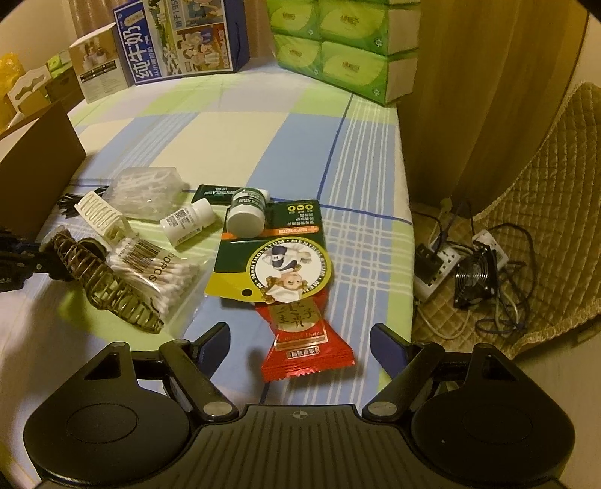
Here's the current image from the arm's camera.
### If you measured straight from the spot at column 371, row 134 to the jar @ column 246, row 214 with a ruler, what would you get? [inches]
Close to 8.5 in.

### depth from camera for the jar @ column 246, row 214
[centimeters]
I'd say 22.3 cm.

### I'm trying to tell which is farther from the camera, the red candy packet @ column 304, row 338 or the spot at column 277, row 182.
I'd go with the spot at column 277, row 182.

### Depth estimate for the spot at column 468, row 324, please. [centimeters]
About 52.3 cm.

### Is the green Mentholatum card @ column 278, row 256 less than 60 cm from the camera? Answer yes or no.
yes

